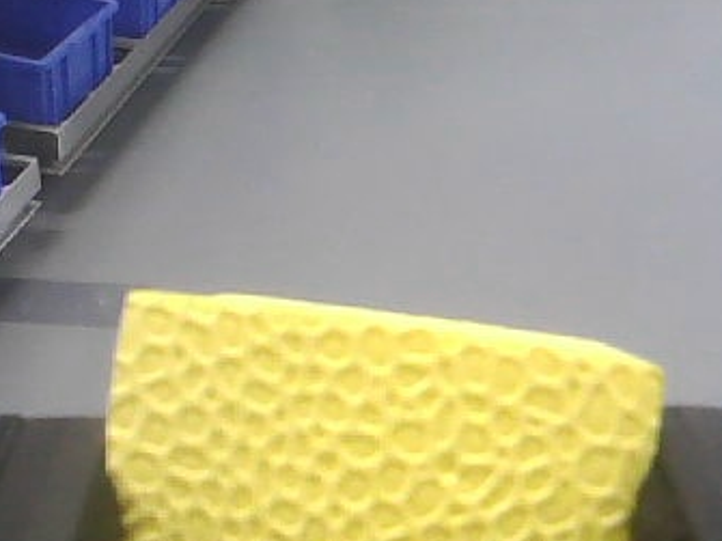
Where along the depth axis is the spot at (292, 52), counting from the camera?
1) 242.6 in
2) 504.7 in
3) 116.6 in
3
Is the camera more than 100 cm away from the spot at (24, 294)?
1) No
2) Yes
2
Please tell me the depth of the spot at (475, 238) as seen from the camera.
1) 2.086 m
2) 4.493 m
1
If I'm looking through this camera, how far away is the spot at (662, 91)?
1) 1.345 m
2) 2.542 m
2
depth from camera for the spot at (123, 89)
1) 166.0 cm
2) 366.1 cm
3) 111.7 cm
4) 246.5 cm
4
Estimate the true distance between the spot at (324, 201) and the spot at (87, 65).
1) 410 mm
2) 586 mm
2
